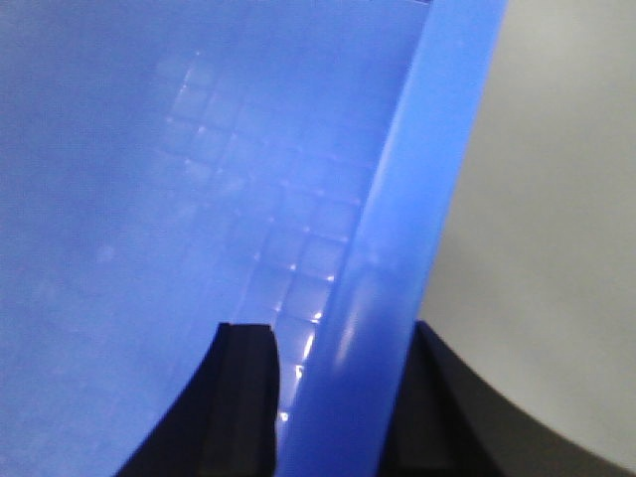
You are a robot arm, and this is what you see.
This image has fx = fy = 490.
how far away is the blue bin at (149, 178) from the camera in this shot
A: 266 mm B: 158 mm C: 447 mm

A

How far does the camera sit from the surface at (464, 57)?
A: 226 mm B: 105 mm

B

Tell me how far into the scene the surface at (147, 106) sits, measured from the camera.
A: 275 mm B: 498 mm

A

Calculate the distance from the blue bin at (149, 178) to the surface at (464, 57).
A: 129 mm B: 496 mm C: 202 mm D: 317 mm

C

Looking at this photo, what's the depth of the surface at (102, 275)?
A: 60 mm B: 254 mm C: 157 mm D: 97 mm

B

How far into the scene is the surface at (423, 192), counting from the camera?
A: 98 mm B: 200 mm C: 48 mm

A

what's the real distance the surface at (147, 106) to the surface at (393, 187)
A: 129 mm B: 77 mm C: 216 mm D: 46 mm

C

Can you tell how far the surface at (393, 187) is from the camera?
A: 98 mm B: 214 mm C: 466 mm D: 45 mm

A

